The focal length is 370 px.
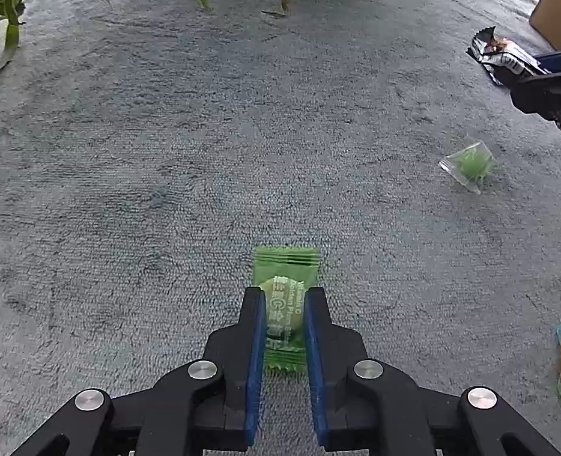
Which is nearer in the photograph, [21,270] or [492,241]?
[21,270]

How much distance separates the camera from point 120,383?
11.4 centimetres

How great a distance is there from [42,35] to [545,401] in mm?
367

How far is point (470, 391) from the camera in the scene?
0.226 feet

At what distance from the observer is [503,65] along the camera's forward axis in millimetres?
147

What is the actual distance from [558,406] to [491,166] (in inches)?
5.24

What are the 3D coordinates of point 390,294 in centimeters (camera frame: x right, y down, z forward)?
(4.3, 2.7, 14.1)

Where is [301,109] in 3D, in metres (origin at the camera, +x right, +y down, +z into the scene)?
(0.011, -0.061, 0.182)

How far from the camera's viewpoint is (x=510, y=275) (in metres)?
0.150

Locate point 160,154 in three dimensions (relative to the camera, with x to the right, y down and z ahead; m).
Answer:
(-0.055, -0.033, 0.159)

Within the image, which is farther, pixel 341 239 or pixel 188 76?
pixel 188 76

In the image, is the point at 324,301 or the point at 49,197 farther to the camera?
the point at 49,197

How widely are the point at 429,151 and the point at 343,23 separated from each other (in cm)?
11.9

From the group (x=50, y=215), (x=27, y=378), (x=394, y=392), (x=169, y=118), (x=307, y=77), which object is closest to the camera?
(x=394, y=392)

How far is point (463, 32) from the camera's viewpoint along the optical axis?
25.1 centimetres

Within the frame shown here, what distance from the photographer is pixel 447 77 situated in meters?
0.213

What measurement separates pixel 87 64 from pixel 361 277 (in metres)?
0.192

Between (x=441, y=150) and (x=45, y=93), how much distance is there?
0.224m

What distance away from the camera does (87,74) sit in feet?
0.590

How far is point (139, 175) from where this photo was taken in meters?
0.153

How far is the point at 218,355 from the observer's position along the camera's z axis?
86 mm

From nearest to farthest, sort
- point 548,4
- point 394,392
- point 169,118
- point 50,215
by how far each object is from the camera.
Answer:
point 394,392 → point 50,215 → point 169,118 → point 548,4

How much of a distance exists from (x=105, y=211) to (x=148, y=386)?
0.241 ft
